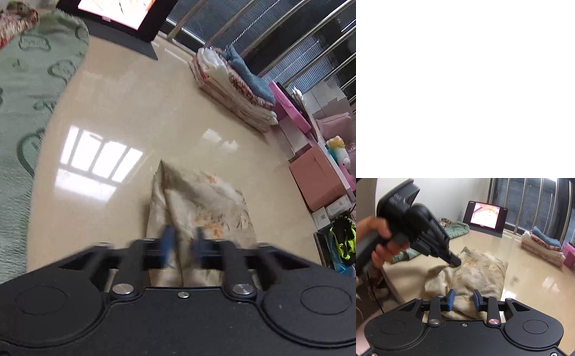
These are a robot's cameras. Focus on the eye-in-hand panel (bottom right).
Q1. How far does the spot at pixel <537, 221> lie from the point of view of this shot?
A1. roughly 56.8 cm

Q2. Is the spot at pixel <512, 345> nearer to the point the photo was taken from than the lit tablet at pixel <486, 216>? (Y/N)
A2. Y

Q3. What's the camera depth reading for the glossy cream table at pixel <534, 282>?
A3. roughly 23.5 cm

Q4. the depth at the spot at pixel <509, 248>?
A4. roughly 41.7 cm

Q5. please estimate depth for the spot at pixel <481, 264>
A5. roughly 17.6 cm

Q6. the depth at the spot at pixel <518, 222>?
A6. roughly 64.6 cm

